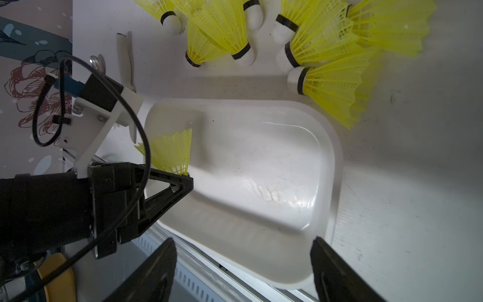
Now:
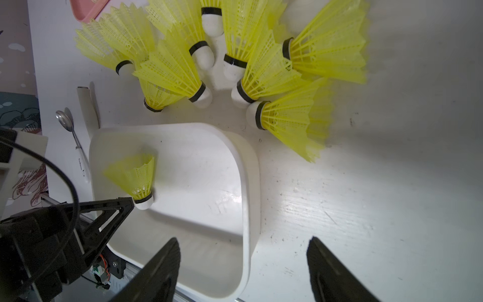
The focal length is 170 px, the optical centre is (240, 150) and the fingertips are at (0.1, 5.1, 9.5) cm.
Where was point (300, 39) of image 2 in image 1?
[362, 5]
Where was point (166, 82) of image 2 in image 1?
[218, 33]
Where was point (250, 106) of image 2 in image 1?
[293, 70]
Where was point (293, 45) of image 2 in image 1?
[353, 11]
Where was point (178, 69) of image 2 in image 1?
[232, 20]
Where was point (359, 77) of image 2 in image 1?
[415, 49]
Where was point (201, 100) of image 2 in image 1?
[244, 59]
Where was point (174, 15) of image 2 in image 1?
out of view
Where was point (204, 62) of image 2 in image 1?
[253, 21]
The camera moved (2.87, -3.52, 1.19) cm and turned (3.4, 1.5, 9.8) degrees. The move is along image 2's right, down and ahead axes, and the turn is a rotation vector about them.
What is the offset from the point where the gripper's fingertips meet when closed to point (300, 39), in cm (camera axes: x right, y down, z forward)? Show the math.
Match in image 1: (362, 5)
Lens distortion: small
Corrected for the turn = (362, 5) rotated by (-3.4, -1.5, -9.8) degrees = (326, 7)
Parallax in y = 7 - 39 = -32 px
Pixels from centre = 7 - 150 = -143 px
Depth = (focal length * move down - pixels from centre * move ahead) / parallax = (170 * (-3.52) - (-143) * 1.19) / (-32) = (-598.4 - (-170.17)) / (-32) = -428.23 / (-32) = 13.4 cm
Right of the camera ~ 4.8 cm
Down from the camera ~ -8.1 cm
From the fingertips = (right, down, depth) - fingertips = (4.8, -8.1, 13.4) - (0.1, 5.1, 9.5) = (4.7, -13.2, 3.9) cm
Between the fingers? no
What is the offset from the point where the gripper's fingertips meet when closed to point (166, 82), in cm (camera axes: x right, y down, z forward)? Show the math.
Match in image 1: (218, 33)
Lens distortion: small, but non-square pixels can throw off triangulation
Depth ~ 17.5 cm
Right of the camera ~ -7.6 cm
Down from the camera ~ -6.5 cm
From the fingertips = (right, down, depth) - fingertips = (-7.6, -6.5, 17.5) - (0.1, 5.1, 9.5) = (-7.7, -11.6, 8.0) cm
Between the fingers? no
